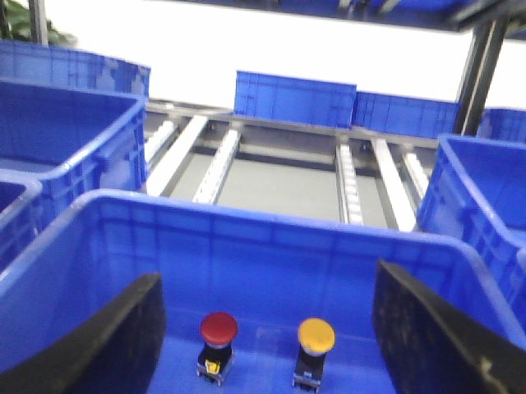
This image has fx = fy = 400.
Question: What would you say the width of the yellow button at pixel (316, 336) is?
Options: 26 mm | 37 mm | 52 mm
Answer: 37 mm

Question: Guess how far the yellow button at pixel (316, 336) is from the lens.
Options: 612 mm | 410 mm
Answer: 410 mm

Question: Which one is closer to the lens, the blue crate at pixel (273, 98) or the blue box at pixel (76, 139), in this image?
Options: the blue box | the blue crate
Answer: the blue box

